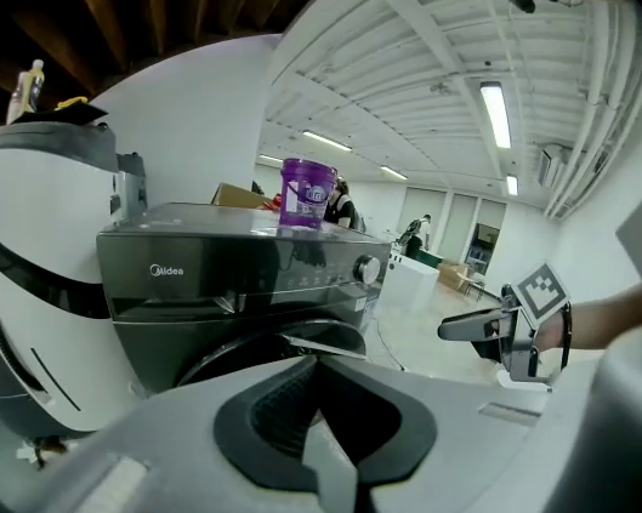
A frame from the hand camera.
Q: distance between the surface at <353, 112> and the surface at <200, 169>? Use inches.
It comes to 102.4 in.

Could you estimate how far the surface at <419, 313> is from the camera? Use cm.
Close to 249.0 cm.

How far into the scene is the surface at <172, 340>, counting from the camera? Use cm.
It's 22.3 cm away.

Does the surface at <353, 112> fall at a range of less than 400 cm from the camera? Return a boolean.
True

